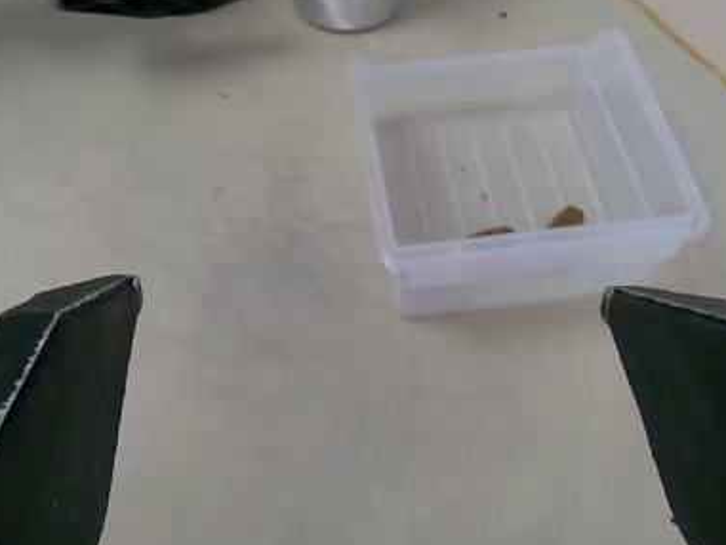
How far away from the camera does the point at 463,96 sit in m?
0.30

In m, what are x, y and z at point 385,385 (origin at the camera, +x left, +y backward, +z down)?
(-0.007, -0.234, 0.035)

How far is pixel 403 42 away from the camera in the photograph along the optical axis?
315 millimetres

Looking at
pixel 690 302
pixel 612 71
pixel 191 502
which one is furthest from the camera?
pixel 612 71

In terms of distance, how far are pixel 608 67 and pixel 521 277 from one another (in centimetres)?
11.2

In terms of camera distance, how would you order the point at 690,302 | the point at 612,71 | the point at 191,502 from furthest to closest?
the point at 612,71 → the point at 191,502 → the point at 690,302

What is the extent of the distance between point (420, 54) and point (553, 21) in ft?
0.20

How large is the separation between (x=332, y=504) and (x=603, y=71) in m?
0.20

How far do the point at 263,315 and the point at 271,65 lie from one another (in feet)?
0.39

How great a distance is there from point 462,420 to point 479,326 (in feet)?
0.11

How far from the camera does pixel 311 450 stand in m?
0.22

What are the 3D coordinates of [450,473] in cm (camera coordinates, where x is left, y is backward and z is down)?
(-2.5, -21.9, 5.7)

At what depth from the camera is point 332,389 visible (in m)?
0.23

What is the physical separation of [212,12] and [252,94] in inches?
2.11

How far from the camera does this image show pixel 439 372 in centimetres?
23.6

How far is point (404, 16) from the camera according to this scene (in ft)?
1.06

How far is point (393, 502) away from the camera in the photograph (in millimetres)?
214

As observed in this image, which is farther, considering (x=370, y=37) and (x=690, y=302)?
(x=370, y=37)

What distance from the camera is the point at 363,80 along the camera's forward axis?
0.30 m

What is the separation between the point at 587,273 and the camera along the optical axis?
9.65 inches

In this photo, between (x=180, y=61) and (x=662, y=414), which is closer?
(x=662, y=414)

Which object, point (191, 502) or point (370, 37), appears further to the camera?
point (370, 37)

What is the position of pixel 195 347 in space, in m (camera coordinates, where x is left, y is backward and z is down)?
(0.054, -0.239, 0.024)
